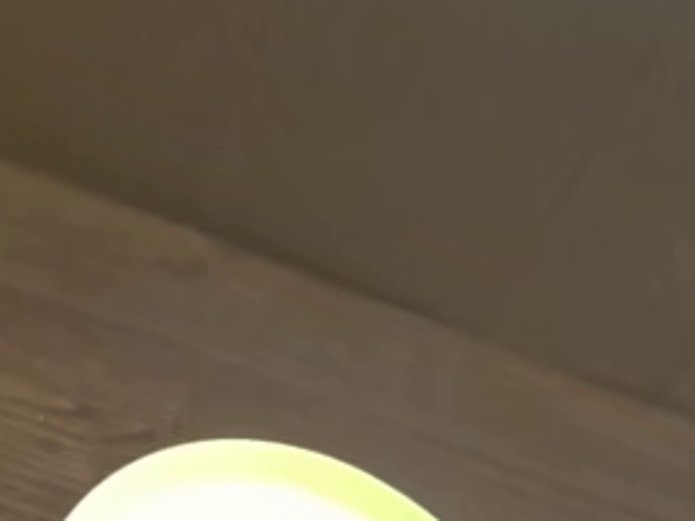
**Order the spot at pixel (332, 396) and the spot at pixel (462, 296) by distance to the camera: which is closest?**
the spot at pixel (332, 396)

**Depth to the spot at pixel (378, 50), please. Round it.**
approx. 55 centimetres

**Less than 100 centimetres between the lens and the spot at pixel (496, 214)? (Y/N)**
Y

